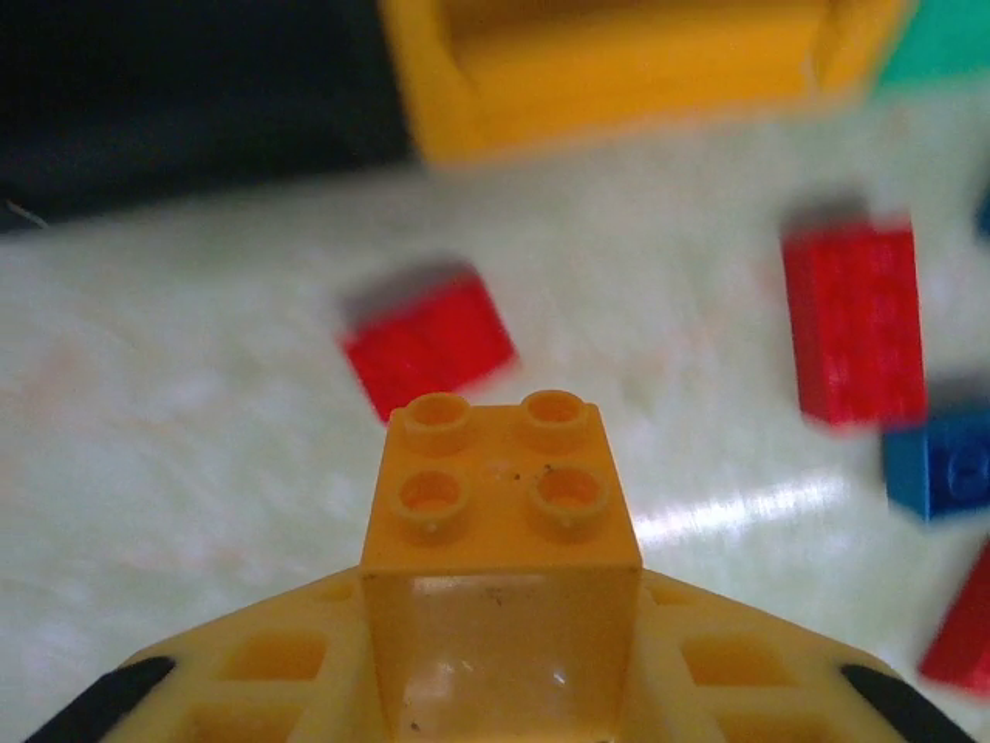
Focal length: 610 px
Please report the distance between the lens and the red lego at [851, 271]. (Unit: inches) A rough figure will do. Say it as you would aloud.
seven inches
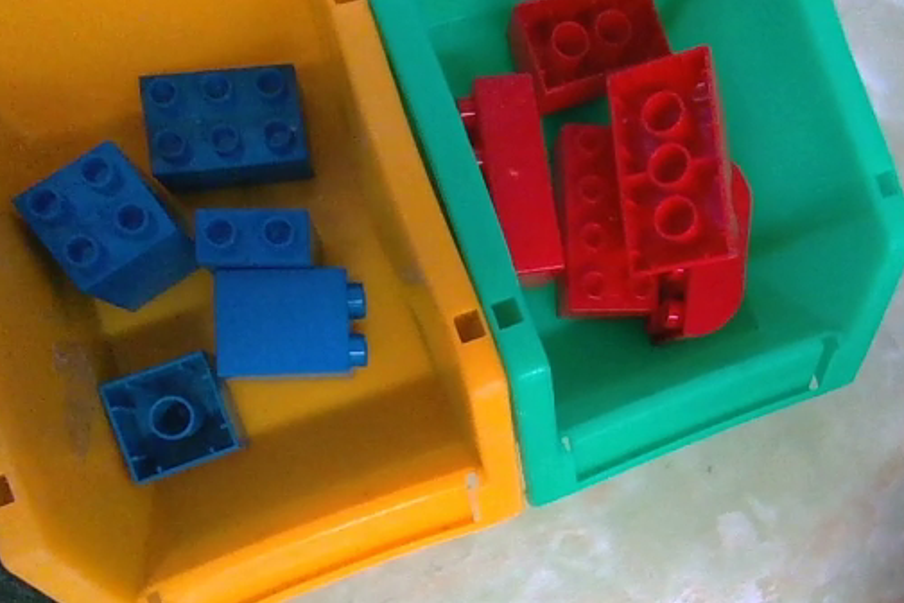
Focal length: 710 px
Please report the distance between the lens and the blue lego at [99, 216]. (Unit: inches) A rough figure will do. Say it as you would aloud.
eight inches
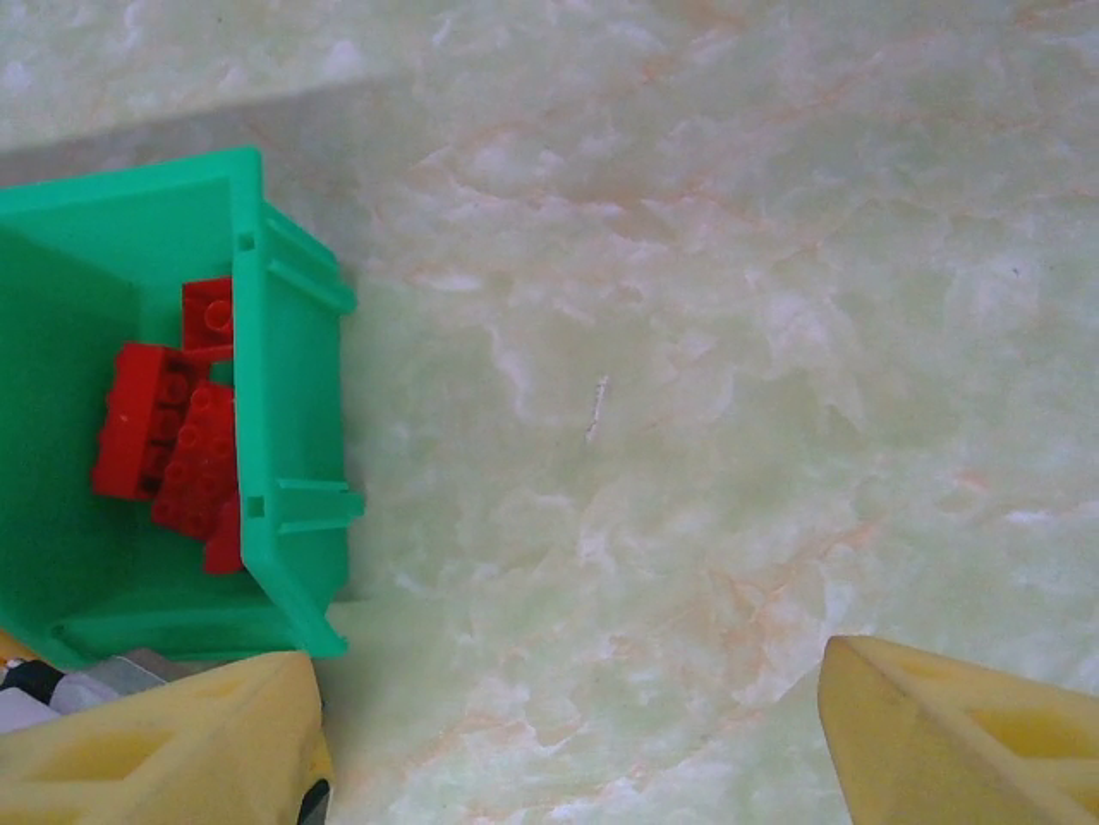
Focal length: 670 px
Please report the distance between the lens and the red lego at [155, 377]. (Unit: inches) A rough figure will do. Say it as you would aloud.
eleven inches
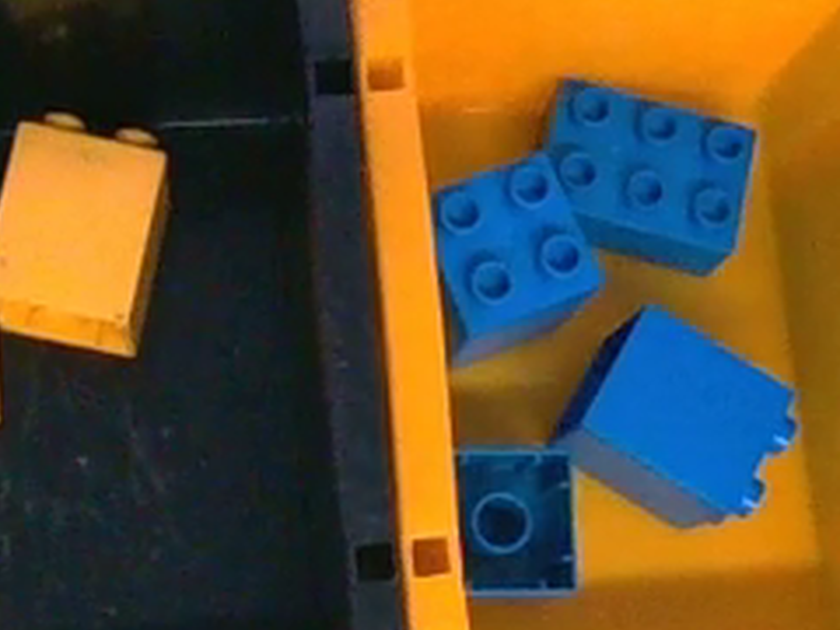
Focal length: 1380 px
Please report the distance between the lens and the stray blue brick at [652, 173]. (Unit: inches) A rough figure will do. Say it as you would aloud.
twelve inches
